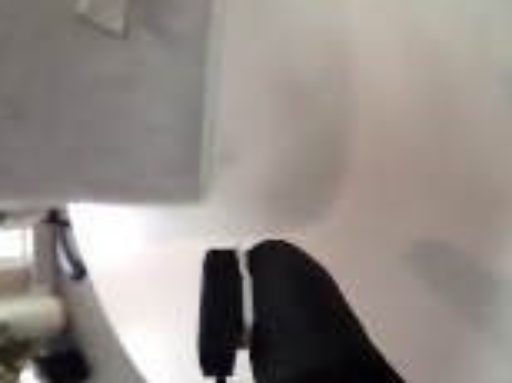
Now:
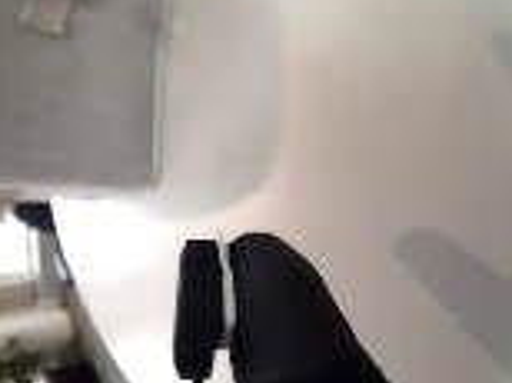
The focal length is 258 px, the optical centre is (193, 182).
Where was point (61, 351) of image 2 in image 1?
[51, 338]
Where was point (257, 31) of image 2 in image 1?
[323, 57]
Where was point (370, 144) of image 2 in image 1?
[424, 187]
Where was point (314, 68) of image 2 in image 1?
[379, 106]
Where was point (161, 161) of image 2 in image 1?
[208, 175]
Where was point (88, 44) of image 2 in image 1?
[145, 46]
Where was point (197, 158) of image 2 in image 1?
[251, 177]
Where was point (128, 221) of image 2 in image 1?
[164, 231]
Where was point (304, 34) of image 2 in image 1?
[371, 70]
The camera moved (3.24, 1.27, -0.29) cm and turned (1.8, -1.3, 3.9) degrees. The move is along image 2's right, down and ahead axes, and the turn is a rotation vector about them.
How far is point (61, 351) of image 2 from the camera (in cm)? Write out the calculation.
Match in image 1: (51, 338)
Lens distortion: too large to triangulate
Depth: about 96.8 cm
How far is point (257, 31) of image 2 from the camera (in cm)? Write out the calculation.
Match in image 1: (323, 57)
Lens distortion: too large to triangulate
Depth: about 12.2 cm
